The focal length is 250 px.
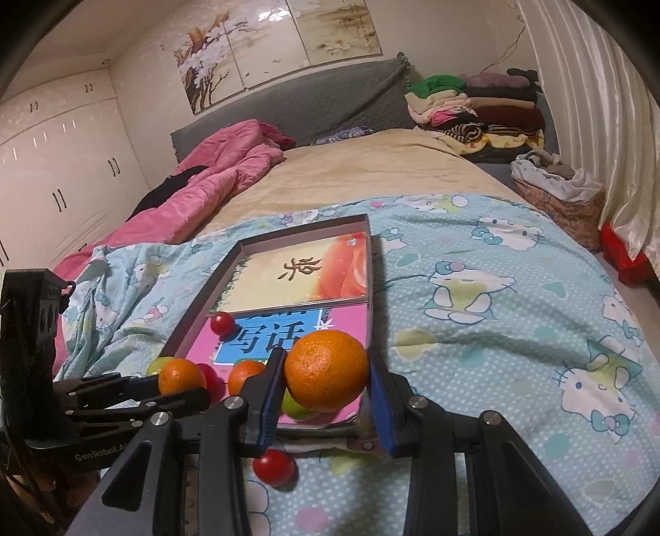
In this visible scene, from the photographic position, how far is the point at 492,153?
1061mm

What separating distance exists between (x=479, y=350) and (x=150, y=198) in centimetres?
173.2

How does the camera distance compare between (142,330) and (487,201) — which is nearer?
(142,330)

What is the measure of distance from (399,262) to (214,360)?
0.241 meters

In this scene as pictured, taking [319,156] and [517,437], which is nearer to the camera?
[517,437]

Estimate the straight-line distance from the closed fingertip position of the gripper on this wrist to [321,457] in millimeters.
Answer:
88

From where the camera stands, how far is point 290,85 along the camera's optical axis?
4.936ft

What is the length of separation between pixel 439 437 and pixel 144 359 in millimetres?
376

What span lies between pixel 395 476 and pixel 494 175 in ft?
4.986

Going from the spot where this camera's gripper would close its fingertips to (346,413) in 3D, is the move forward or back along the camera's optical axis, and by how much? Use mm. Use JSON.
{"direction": "forward", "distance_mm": 34}

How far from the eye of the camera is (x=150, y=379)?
161 millimetres

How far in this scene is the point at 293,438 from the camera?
0.155 meters

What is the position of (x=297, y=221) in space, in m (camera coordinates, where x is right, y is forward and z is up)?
(-0.056, 0.464, 0.128)

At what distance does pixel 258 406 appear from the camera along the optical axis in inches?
3.06

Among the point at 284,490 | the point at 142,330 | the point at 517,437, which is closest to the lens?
the point at 517,437

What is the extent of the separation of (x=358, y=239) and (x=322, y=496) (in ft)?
0.999

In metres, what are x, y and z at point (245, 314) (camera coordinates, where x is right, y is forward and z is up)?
(-0.098, 0.289, -0.031)

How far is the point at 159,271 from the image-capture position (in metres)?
0.484

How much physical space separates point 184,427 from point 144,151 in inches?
123.60

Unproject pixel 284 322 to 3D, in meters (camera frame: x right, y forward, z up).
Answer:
(-0.046, 0.266, -0.035)

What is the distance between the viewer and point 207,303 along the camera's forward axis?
324 mm

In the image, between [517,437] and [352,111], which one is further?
[352,111]

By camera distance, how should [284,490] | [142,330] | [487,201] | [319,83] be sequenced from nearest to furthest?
1. [284,490]
2. [142,330]
3. [487,201]
4. [319,83]

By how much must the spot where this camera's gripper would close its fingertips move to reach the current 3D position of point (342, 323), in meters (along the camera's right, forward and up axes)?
(0.013, 0.116, 0.003)

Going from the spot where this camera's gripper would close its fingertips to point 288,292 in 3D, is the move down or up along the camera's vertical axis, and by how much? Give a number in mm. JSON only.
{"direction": "up", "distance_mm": 32}

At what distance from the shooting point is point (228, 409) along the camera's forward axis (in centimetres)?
7.3

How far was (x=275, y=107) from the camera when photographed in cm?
160.9
